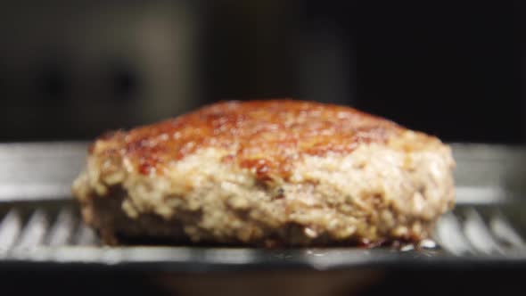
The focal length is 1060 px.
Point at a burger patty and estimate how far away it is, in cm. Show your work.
Pixel: (266, 177)
Endpoints: (76, 180), (450, 175)
Apparent size = √((450 - 76)² + (180 - 175)²) = 374 px
Physical size ≈ 10.3 cm
Depth = focal length × physical size / apparent size = 1060 × 10.3 / 374 = 29.2 cm
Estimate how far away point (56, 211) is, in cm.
38.2
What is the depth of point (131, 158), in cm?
29.7
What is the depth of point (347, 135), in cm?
30.0
